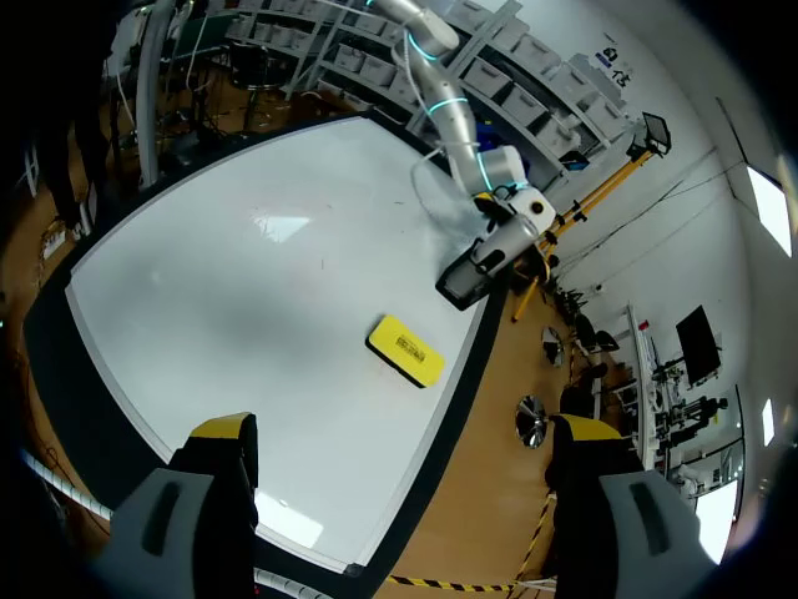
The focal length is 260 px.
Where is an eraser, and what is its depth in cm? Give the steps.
Position in the image: (405, 351)
Edges: (374, 325), (439, 380)
Size in the image = sqrt((439 - 374)^2 + (380 - 325)^2) = 85 px
Actual size: about 11.7 cm
Depth = focal length * actual size / size in the image = 260 * 11.7 / 85 = 35.8 cm
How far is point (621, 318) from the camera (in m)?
2.328
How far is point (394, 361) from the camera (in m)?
0.336
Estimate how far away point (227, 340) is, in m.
0.259
